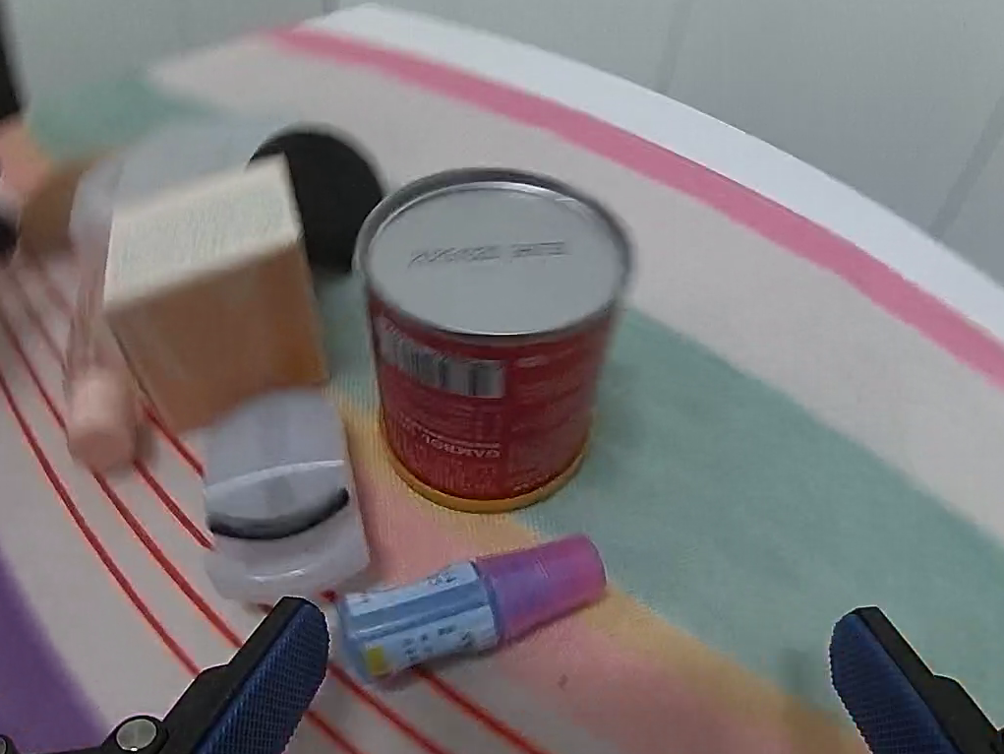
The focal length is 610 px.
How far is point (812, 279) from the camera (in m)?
0.231
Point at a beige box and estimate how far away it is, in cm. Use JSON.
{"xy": [209, 315], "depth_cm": 12.8}
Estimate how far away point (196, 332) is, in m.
0.129
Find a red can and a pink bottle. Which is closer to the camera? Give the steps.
Red can: pixel (495, 349), depth ≈ 10.3 cm
Pink bottle: pixel (100, 413), depth ≈ 12.3 cm
Depths: 10.3 < 12.3
Closer: red can
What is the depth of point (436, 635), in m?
0.117
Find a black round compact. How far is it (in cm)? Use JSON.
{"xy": [332, 192], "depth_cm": 17.6}
